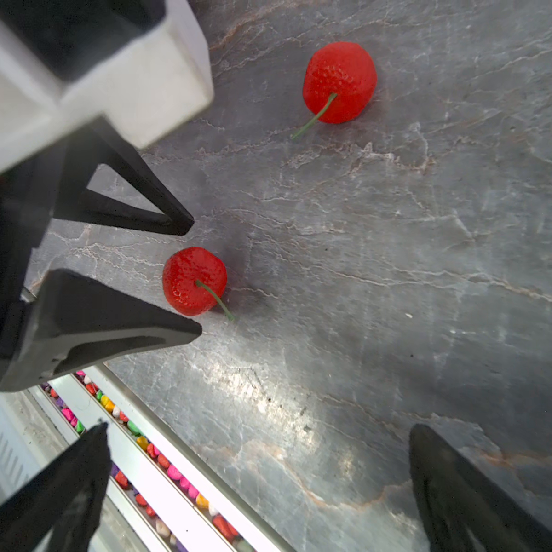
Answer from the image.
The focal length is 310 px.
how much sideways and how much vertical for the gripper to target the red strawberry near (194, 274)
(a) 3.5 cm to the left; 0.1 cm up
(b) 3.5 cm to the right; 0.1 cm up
(a) 3.5 cm to the left; 0.1 cm up

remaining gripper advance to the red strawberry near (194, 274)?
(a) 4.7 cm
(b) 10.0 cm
(b) 10.0 cm

